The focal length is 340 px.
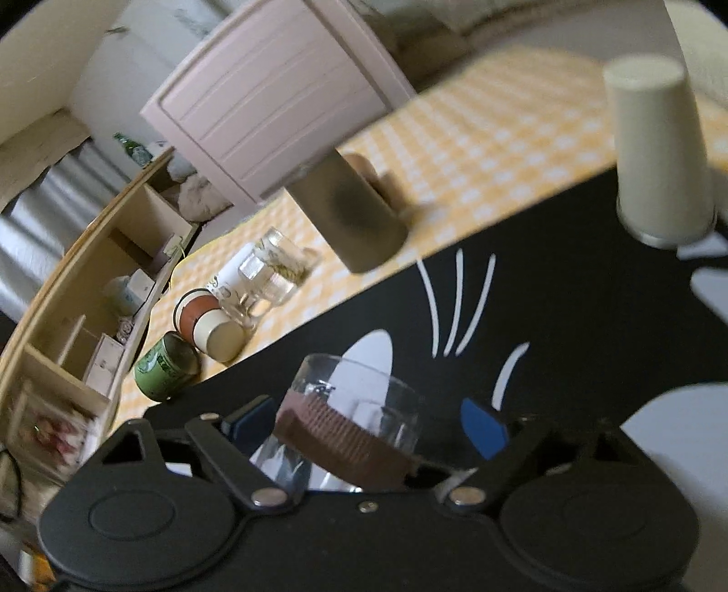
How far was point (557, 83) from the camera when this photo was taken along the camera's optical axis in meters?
0.326

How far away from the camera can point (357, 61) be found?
552mm

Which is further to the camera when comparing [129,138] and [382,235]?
[129,138]

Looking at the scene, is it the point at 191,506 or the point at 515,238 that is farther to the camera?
the point at 515,238

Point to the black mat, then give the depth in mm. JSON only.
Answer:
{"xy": [568, 318], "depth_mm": 179}

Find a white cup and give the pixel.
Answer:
(659, 164)

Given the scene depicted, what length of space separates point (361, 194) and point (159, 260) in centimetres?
100.8

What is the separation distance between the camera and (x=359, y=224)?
0.304 metres

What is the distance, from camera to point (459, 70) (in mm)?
607

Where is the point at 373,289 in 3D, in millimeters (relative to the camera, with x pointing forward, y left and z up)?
(300, -2, 23)

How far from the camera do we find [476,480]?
2.44 inches

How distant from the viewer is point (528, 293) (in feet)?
0.677

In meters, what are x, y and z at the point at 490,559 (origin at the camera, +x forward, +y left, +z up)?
(0.041, -0.019, -0.038)

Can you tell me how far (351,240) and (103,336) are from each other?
0.786 meters

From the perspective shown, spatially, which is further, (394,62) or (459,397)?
(394,62)

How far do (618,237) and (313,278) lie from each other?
32.5 cm

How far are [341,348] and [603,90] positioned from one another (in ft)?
1.393

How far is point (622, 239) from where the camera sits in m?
0.178

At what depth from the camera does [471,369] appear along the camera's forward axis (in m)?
0.203
